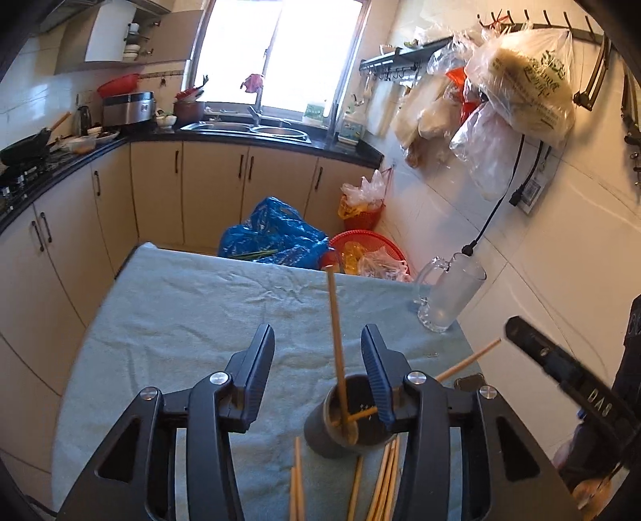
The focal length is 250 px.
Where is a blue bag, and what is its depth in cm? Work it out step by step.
Pixel: (275, 227)
Endpoints: (236, 225), (328, 239)
Apparent size = sqrt((328 - 236)^2 + (239 - 225)^2) = 93 px
Physical size ≈ 27.9 cm
Depth = focal length * physical size / apparent size = 250 * 27.9 / 93 = 75.0 cm
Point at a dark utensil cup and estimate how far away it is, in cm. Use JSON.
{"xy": [337, 445], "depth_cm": 18.7}
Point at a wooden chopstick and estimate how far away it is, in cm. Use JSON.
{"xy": [359, 460], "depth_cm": 23.4}
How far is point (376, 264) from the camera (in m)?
0.866
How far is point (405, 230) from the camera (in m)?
0.975
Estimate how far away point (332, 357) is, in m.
0.352
